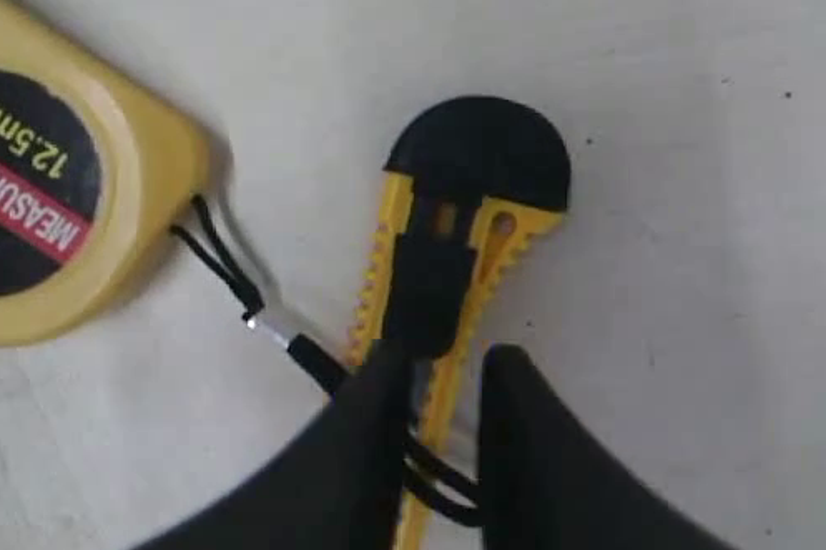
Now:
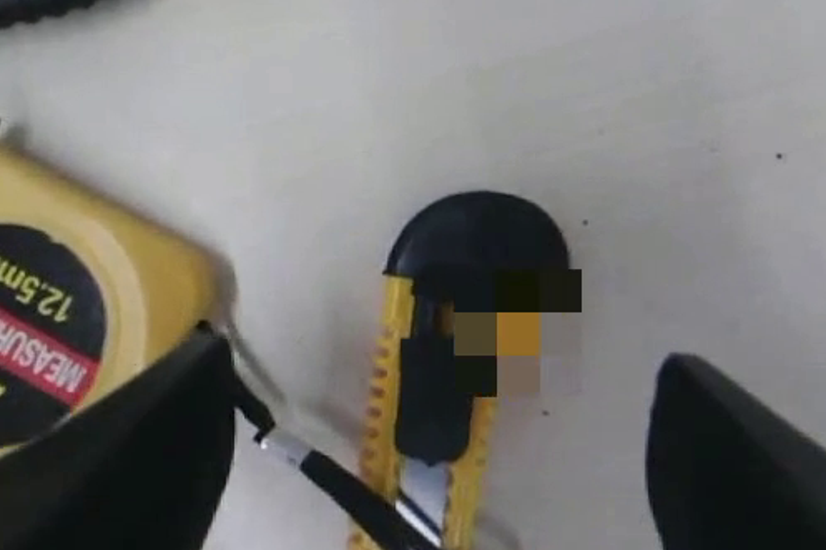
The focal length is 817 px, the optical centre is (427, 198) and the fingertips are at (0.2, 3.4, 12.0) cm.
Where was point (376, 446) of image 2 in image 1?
[362, 337]
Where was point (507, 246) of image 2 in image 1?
[510, 155]
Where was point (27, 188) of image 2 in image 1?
[24, 38]
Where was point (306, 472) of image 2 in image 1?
[292, 354]
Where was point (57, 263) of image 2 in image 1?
[53, 117]
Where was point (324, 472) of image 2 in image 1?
[310, 357]
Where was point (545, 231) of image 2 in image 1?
[550, 145]
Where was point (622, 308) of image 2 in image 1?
[616, 230]
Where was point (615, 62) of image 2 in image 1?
out of view
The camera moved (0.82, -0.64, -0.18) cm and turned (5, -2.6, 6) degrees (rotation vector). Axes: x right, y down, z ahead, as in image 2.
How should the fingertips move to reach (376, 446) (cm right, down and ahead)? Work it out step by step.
In image 1: (362, 337)
Lens distortion: small
Corrected for the turn = (362, 337) rotated by (-5, 2.6, -6) degrees = (417, 415)
Shift in x = 417 - 376 = 41 px
Pixels from centre = 417 - 427 = -10 px
Depth = (focal length * move right - pixels from centre * move ahead) / shift = (817 * 0.82 - (-10) * (-0.18)) / 41 = (669.94 - 1.8) / 41 = 668.14 / 41 = 16.3 cm
Right of the camera = (x - centre x) * depth / focal length = (376 - 427) * 16.3 / 817 = -1.0 cm
Down from the camera = (y - centre y) * depth / focal length = (446 - 198) * 16.3 / 817 = 4.9 cm
From the fingertips = (right, down, depth) - fingertips = (-1.0, 4.9, 16.3) - (0.2, 3.4, 12.0) = (-1.2, 1.5, 4.3) cm
Is that point where the fingertips would close? no
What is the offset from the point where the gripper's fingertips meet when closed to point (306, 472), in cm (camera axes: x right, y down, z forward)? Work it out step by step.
In image 1: (292, 354)
Lens distortion: small
Corrected for the turn = (292, 354) rotated by (-5, 2.6, -6) degrees = (348, 440)
Shift in x = 348 - 306 = 42 px
Pixels from centre = 348 - 427 = -79 px
Depth = (focal length * move right - pixels from centre * move ahead) / shift = (817 * 0.82 - (-79) * (-0.18)) / 42 = (669.94 - 14.22) / 42 = 655.72 / 42 = 15.6 cm
Right of the camera = (x - centre x) * depth / focal length = (306 - 427) * 15.6 / 817 = -2.3 cm
Down from the camera = (y - centre y) * depth / focal length = (472 - 198) * 15.6 / 817 = 5.2 cm
From the fingertips = (right, down, depth) - fingertips = (-2.3, 5.2, 15.6) - (0.2, 3.4, 12.0) = (-2.5, 1.8, 3.6) cm
Is that point where the fingertips would close? no
